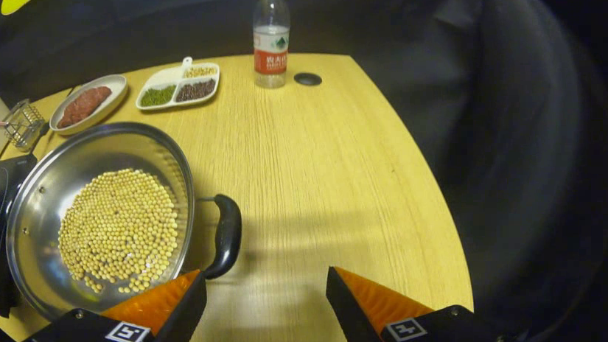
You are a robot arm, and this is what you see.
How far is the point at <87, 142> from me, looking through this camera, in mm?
202
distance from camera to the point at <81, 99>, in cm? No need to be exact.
31
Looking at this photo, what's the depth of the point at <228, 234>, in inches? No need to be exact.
6
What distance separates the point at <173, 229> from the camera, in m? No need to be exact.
0.20
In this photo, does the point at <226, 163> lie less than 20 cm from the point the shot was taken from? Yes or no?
No
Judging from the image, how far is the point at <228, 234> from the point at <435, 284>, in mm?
221
